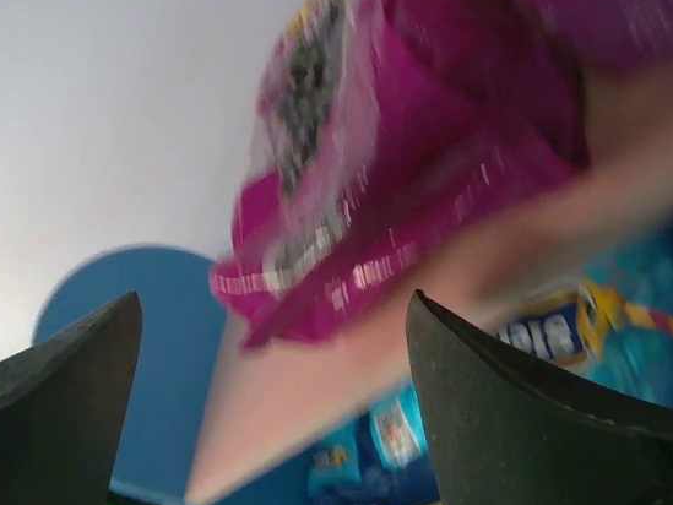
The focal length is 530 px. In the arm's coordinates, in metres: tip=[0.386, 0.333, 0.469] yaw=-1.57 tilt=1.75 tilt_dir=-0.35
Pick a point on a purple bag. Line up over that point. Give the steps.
Purple bag: pixel (321, 238)
Spot straight below the gripper: (426, 370)
Error right in the image: about 0.023 m (measured parallel to the ground, though from here the point appears left of the landing spot)
Error up in the image: about 0.004 m
Image right, in the arm's axes = (cos(yaw), sin(yaw)) = (cos(-1.57), sin(-1.57)) = (0.001, -1.000)
Image up, in the arm's axes = (-sin(yaw), cos(yaw)) = (1.000, 0.001)
Move = error right * image right + error up * image up = 0.023 * (0.001, -1.000) + 0.004 * (1.000, 0.001) = (0.004, -0.023) m
New position = tip + move = (0.386, 0.333) + (0.004, -0.023) = (0.390, 0.310) m
Distance to move = sqrt(0.004^2 + (-0.023)^2) = 0.023 m
Lined up to begin with (within 0.02 m)? 0.023 >= 0.02, so no
